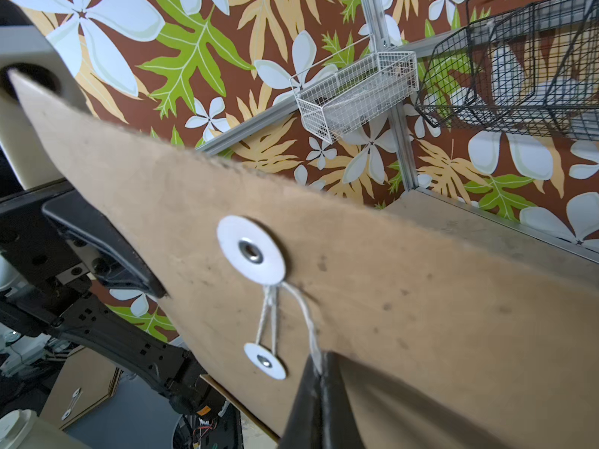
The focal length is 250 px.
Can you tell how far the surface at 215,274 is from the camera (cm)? 9.9 centimeters.
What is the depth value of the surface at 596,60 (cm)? 32.6 centimeters.
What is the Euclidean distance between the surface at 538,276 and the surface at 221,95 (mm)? 686 millimeters.
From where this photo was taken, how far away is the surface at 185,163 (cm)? 6.9 centimeters.
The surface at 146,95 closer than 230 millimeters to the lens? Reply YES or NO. NO.
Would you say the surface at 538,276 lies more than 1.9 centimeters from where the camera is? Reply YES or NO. YES.
